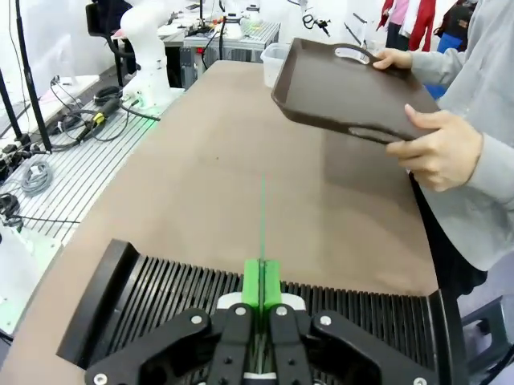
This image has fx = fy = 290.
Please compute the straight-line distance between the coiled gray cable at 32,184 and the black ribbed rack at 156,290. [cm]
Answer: About 64.3 centimeters
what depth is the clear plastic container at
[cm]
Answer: About 75.6 centimeters
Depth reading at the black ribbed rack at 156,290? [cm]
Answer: About 33.7 centimeters
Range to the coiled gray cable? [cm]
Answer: About 66.5 centimeters
